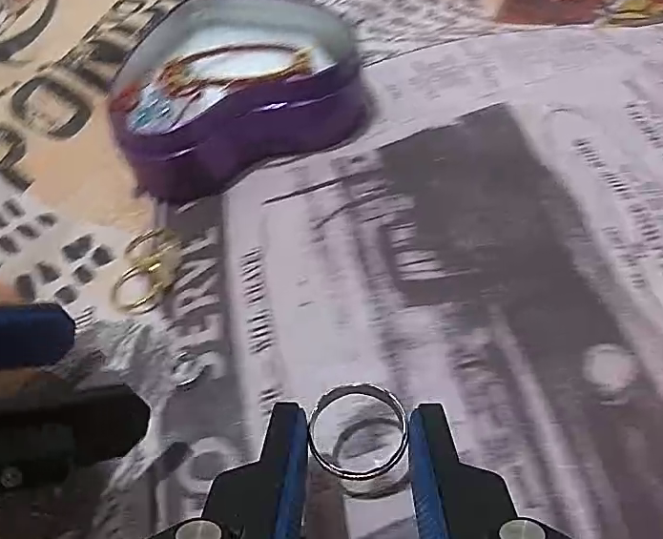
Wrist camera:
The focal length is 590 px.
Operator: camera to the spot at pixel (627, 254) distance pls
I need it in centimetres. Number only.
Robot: 16.3
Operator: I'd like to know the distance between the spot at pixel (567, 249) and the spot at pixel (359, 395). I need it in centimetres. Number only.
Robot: 7.7
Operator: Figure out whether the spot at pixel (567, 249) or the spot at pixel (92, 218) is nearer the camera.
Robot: spot at pixel (567, 249)
